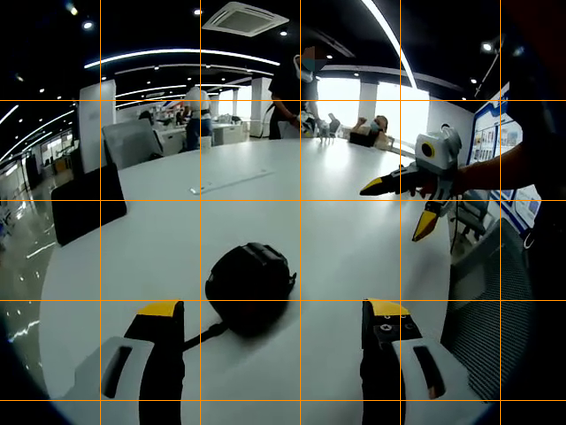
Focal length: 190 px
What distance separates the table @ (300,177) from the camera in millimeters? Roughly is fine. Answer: 615 mm.
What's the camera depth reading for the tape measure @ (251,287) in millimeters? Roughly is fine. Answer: 144 mm.
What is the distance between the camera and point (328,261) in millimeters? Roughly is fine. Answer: 278 mm.
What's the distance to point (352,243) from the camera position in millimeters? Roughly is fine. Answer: 321 mm.
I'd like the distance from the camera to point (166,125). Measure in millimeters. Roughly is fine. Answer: 3456 mm.
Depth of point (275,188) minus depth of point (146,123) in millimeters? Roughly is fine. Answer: -383 mm.
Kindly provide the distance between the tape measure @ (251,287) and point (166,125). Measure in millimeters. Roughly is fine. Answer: 4780 mm.
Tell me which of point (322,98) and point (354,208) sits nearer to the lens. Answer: Point (354,208).
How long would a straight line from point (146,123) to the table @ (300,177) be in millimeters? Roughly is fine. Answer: 1118 mm.
